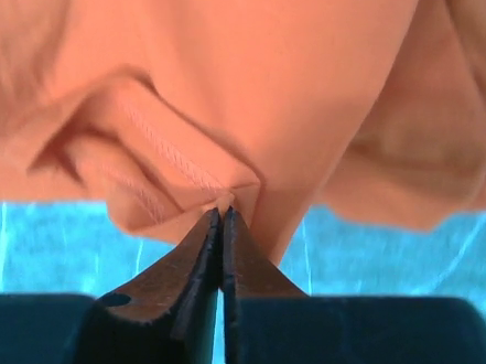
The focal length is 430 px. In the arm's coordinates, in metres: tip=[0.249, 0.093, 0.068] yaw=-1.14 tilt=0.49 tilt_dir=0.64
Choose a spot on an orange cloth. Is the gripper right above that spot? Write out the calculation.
Orange cloth: at (164, 61)
Going straight down, the gripper lands at: (234, 181)
Error right in the image ≈ -0.028 m
Error up in the image ≈ 0.047 m
Image right, in the arm's axes = (cos(yaw), sin(yaw)) = (cos(-1.14), sin(-1.14)) = (0.418, -0.909)
Image up, in the arm's axes = (-sin(yaw), cos(yaw)) = (0.909, 0.418)
Move = error right × image right + error up × image up = -0.028 × (0.418, -0.909) + 0.047 × (0.909, 0.418) = (0.031, 0.045) m
Goal = tip + move = (0.249, 0.093) + (0.031, 0.045) = (0.280, 0.138) m
Length of the move = √(0.031² + 0.045²) = 0.055 m
Lined up (within 0.02 m)? 0.055 ≥ 0.02, so no
